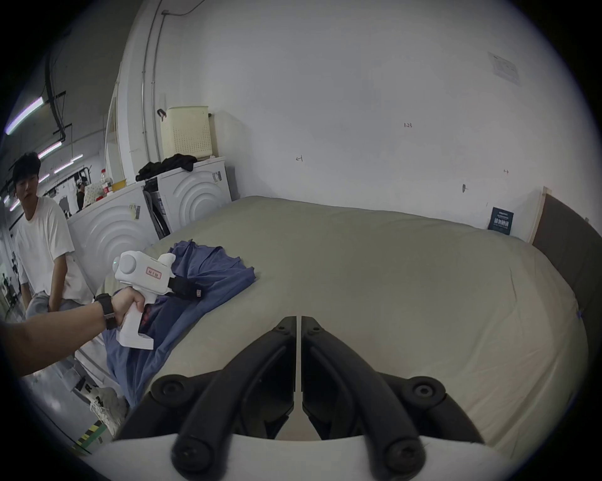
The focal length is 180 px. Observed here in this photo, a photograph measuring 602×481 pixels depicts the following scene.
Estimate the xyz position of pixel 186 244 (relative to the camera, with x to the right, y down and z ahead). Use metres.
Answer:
(-0.490, 0.016, 0.661)

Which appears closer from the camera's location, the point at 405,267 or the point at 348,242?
the point at 405,267

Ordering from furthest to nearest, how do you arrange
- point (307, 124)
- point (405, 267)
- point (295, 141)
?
point (295, 141) > point (307, 124) > point (405, 267)

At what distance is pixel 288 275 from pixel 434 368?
0.410 meters

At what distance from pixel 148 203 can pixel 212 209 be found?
19.20 inches

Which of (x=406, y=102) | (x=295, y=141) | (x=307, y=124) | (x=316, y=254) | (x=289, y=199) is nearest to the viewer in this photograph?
(x=316, y=254)

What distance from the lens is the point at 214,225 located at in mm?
849

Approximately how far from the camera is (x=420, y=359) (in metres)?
0.225

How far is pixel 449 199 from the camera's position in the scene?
28.15 inches

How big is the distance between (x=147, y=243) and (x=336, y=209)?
1116 millimetres

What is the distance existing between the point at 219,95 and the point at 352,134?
1175mm

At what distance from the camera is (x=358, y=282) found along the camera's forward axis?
0.431 m

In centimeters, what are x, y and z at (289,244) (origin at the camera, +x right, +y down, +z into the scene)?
(-4.1, 1.3, 62.9)

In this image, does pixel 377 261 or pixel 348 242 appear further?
pixel 348 242

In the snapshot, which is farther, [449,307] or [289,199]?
[289,199]

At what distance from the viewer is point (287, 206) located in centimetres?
101.3

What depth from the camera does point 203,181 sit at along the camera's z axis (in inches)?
42.59

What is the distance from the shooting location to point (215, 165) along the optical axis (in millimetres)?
1140

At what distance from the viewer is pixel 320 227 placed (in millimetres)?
733

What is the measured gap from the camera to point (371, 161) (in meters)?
0.852

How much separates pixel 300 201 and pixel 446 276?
2.926 ft

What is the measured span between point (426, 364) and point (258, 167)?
138.5 centimetres

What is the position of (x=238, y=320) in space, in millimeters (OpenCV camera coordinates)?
(-137, 174, 352)
